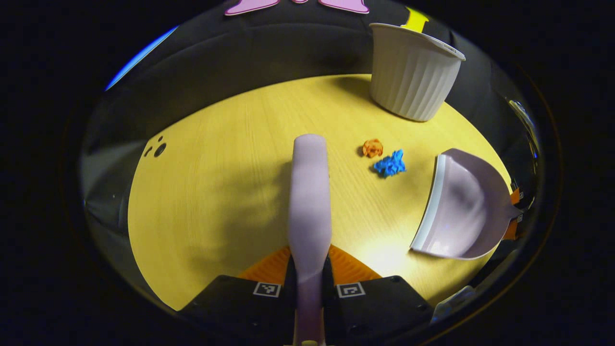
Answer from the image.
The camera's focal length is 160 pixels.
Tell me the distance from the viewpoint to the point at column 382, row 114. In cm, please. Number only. 27.7
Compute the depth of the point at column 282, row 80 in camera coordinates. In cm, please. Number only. 34.9
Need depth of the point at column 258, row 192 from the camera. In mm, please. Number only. 202
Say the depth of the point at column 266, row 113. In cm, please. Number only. 29.1
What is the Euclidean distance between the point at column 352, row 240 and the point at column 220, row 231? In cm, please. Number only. 17.3
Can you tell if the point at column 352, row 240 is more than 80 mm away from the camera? Yes.
